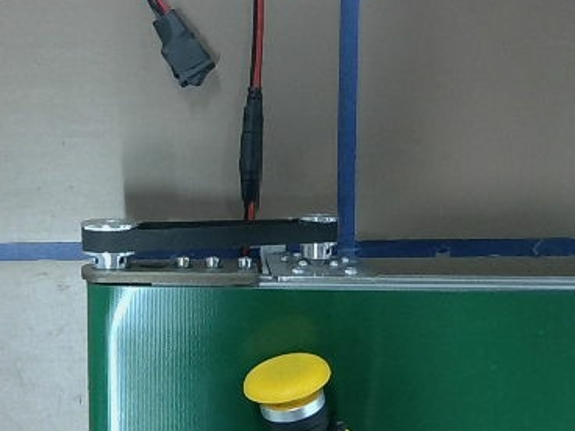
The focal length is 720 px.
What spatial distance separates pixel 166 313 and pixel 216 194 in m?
0.089

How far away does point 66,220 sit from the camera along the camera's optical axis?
1.269 feet

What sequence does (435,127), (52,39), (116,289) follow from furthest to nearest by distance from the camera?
1. (435,127)
2. (52,39)
3. (116,289)

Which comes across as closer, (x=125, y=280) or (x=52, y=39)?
(x=125, y=280)

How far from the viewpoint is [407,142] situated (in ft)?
1.310

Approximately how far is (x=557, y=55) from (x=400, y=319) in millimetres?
173

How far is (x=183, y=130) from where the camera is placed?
0.387m

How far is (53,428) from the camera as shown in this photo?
0.401 meters

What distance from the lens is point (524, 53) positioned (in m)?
0.399

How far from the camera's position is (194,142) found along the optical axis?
388 millimetres

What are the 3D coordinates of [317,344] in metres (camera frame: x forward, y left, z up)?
(0.333, -0.014, -0.059)

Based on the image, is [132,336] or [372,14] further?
[372,14]

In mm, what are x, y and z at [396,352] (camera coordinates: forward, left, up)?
(337, -49, -63)

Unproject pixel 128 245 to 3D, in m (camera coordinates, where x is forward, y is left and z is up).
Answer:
(0.324, 0.072, -0.014)

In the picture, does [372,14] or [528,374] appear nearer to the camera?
[528,374]

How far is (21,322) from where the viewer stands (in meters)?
0.391

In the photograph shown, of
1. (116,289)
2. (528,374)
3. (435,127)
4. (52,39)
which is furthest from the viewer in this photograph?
(435,127)

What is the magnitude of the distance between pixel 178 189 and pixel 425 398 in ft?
0.542

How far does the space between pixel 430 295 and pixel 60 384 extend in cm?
21.1

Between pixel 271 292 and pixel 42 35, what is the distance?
0.183 m

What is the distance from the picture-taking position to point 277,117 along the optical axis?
0.391 meters

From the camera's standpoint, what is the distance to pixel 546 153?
0.407 m
